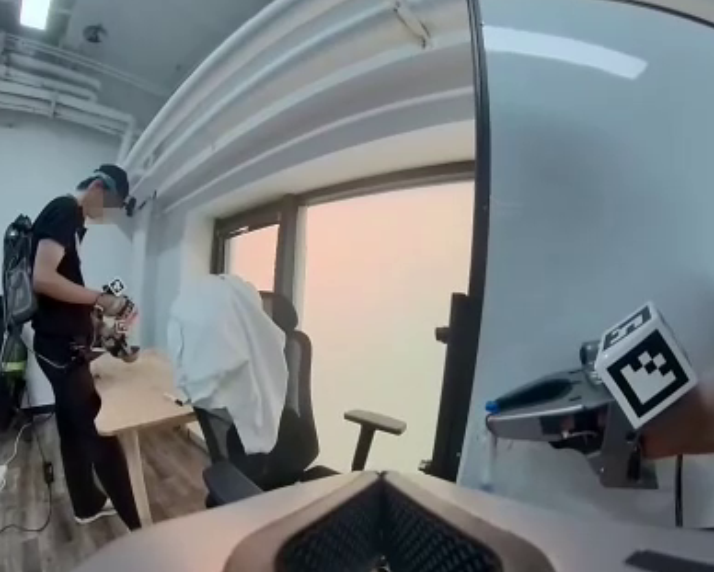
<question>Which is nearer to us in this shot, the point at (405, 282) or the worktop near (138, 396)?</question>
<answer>The worktop near (138, 396).</answer>
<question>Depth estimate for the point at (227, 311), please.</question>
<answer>Approx. 79.1 centimetres.</answer>
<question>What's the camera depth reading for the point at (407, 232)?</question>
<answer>Approx. 129.0 centimetres.</answer>
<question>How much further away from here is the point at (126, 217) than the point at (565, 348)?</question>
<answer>Approx. 191.5 centimetres.</answer>
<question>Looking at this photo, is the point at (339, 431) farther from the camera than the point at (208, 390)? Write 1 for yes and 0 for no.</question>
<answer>1</answer>
